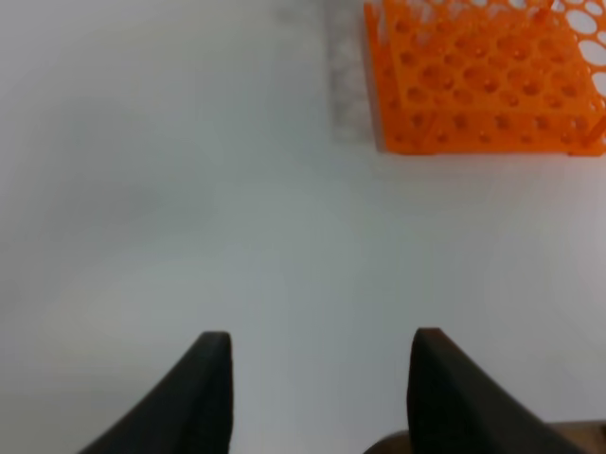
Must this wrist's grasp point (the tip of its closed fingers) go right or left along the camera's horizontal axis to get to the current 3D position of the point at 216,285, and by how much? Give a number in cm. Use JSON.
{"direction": "left", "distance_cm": 7.0}

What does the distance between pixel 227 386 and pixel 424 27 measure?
459mm

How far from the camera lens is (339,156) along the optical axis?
0.489 m

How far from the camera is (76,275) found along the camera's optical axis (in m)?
0.401

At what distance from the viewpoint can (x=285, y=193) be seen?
18.16 inches

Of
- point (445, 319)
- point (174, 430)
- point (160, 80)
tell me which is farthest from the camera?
point (160, 80)

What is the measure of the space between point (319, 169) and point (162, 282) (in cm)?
15.9

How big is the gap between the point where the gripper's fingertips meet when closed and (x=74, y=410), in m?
0.285

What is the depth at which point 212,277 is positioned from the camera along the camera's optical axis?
1.360 ft

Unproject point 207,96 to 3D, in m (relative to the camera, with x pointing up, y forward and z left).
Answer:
(0.117, 0.502, 0.088)

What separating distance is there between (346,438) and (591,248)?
262 millimetres

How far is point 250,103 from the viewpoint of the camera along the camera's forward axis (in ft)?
1.653

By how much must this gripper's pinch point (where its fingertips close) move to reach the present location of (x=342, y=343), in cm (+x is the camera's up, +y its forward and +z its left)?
(-4.9, 27.8, -1.9)

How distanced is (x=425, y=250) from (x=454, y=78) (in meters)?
0.143

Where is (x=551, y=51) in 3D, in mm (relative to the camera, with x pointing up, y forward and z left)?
(158, 515, -214)

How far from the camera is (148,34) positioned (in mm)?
528

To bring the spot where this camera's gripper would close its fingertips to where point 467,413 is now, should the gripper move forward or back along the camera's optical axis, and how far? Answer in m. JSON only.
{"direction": "back", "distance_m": 0.035}

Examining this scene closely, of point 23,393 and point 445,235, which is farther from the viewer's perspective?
point 445,235

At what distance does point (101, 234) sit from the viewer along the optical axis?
16.53 inches

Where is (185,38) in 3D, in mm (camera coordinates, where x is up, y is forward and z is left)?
(176, 533, 114)

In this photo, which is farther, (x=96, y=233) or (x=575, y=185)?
(x=575, y=185)

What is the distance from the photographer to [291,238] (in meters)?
0.441

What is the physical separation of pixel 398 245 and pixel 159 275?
18.2 cm

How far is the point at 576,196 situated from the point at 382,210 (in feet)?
0.578

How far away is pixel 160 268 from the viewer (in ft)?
1.354

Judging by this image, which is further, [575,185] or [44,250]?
[575,185]

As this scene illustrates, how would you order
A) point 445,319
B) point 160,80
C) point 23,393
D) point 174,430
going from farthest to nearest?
point 160,80
point 445,319
point 23,393
point 174,430
